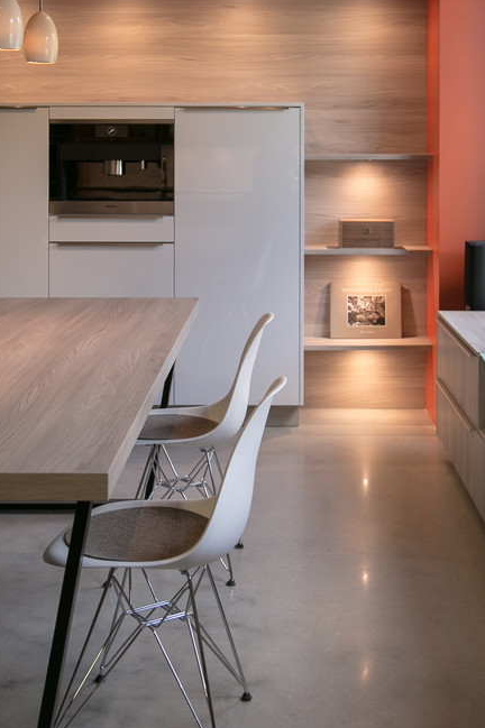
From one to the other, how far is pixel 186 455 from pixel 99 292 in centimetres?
112

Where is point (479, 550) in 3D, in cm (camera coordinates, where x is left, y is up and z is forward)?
(-89, -70, 407)

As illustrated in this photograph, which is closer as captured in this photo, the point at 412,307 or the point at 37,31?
the point at 37,31

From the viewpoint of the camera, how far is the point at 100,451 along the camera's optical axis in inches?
87.7

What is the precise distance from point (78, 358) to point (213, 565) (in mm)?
1026

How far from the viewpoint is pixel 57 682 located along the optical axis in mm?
2285

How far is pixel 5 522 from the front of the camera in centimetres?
445

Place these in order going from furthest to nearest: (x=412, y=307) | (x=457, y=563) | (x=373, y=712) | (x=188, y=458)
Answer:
(x=412, y=307) → (x=188, y=458) → (x=457, y=563) → (x=373, y=712)

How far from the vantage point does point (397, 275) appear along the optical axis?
655 centimetres

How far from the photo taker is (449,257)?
19.9 feet

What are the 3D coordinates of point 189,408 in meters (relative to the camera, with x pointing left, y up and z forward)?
(0.20, -0.17, 4.11)

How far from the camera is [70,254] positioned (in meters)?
6.03

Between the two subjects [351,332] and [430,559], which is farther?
[351,332]

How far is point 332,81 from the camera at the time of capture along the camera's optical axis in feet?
21.0

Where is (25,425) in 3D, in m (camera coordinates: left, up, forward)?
(0.49, -0.14, 2.45)

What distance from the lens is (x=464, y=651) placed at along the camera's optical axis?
3189 millimetres

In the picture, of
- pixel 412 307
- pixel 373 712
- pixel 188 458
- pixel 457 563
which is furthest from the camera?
pixel 412 307

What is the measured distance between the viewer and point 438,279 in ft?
19.9

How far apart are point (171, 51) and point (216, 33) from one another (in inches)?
11.4

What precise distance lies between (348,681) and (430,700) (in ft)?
0.77

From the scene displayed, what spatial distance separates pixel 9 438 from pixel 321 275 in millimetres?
4400

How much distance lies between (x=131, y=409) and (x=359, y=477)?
2664mm
